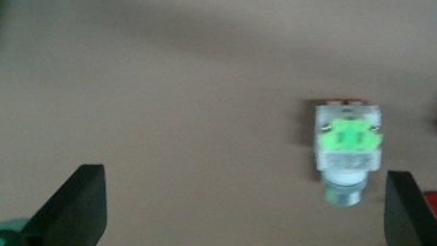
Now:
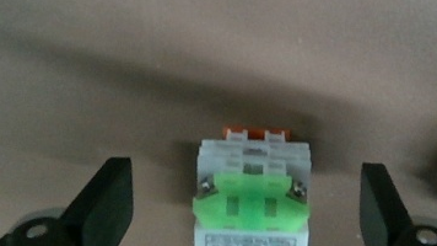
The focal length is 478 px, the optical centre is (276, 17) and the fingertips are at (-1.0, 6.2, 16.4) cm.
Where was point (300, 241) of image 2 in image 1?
[374, 155]
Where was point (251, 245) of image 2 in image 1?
[348, 159]
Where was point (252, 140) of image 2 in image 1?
[344, 105]
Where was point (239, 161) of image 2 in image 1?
[340, 115]
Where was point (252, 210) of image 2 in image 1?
[350, 140]
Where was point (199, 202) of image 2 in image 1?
[321, 136]
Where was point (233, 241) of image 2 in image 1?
[339, 157]
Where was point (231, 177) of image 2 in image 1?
[339, 122]
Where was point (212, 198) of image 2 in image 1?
[329, 134]
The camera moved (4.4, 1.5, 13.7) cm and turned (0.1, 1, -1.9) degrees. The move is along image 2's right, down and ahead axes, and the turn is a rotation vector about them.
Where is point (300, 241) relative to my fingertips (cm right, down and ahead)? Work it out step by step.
Match in image 1: (374, 155)
Lens distortion: small
Corrected for the turn = (374, 155) rotated by (-0.1, -1, 1.9) degrees = (361, 158)
Disparity in y = 158 − 241 = -83 px
Pixels from centre = 158 − 17 = 141 px
Depth = (focal length × move down − pixels from centre × move ahead) / disparity = (478 × 1.5 − 141 × 13.7) / (-83) = (717 − 1931.7) / (-83) = -1214.7 / (-83) = 14.6 cm
Right of the camera = (x − centre x) × depth / focal length = (300 − 276) × 14.6 / 478 = 0.7 cm
Down from the camera = (y − centre y) × depth / focal length = (241 − 17) × 14.6 / 478 = 6.8 cm
From the fingertips = (right, down, depth) − fingertips = (0.7, 6.8, 14.6) − (-1.0, 6.2, 16.4) = (1.7, 0.6, -1.8) cm
Between the fingers? yes
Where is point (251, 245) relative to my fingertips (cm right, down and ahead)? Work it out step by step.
Match in image 1: (348, 159)
Lens distortion: small
Corrected for the turn = (348, 159) rotated by (-0.1, -1, 1.9) degrees = (335, 162)
Disparity in x = 335 − 251 = 84 px
Pixels from centre = 335 − 276 = 59 px
Depth = (focal length × move right − pixels from centre × move ahead) / disparity = (478 × 4.4 − 59 × 13.7) / 84 = (2103.2 − 808.3) / 84 = 1294.9 / 84 = 15.4 cm
Right of the camera = (x − centre x) × depth / focal length = (251 − 276) × 15.4 / 478 = -0.8 cm
Down from the camera = (y − centre y) × depth / focal length = (245 − 17) × 15.4 / 478 = 7.3 cm
From the fingertips = (right, down, depth) − fingertips = (-0.8, 7.3, 15.4) − (-1.0, 6.2, 16.4) = (0.2, 1.1, -1.0) cm
Between the fingers? maybe
